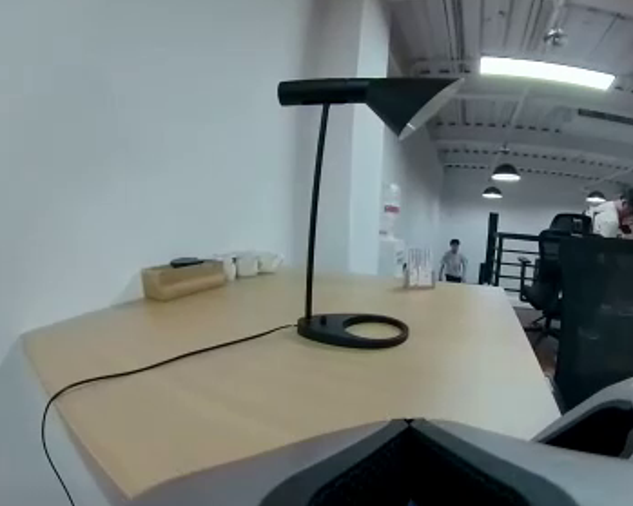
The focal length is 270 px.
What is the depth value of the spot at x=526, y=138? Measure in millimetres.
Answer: 3498 mm
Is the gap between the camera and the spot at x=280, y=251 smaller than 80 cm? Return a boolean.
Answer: False
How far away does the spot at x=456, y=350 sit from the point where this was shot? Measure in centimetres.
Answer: 38.3 cm
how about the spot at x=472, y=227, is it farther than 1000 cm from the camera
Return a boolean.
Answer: False
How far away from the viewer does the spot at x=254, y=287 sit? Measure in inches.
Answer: 35.0 in
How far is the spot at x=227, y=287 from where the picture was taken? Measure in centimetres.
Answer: 89.5 cm
